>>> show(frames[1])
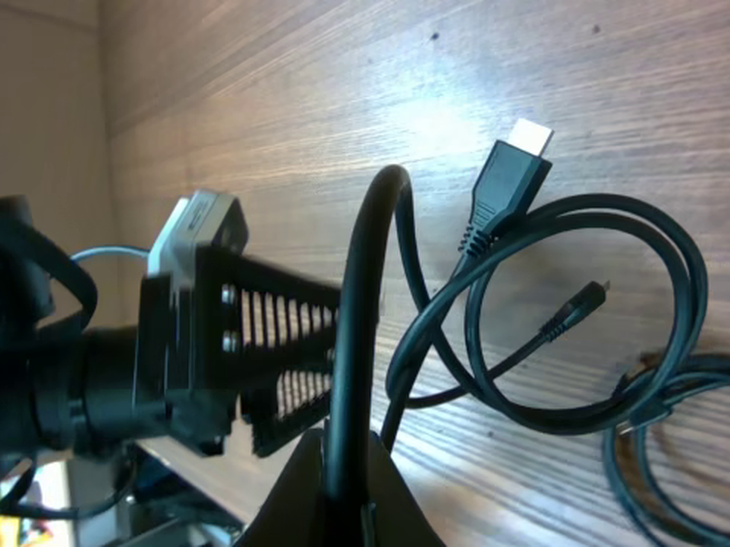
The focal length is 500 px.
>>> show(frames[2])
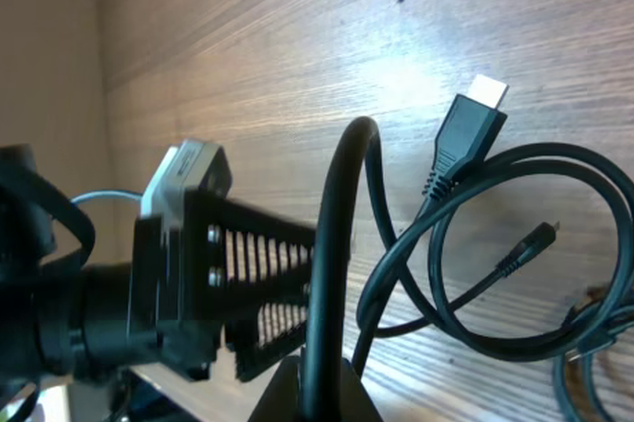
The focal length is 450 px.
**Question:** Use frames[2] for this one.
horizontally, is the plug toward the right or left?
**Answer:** right

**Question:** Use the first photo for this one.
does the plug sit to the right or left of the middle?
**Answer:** right

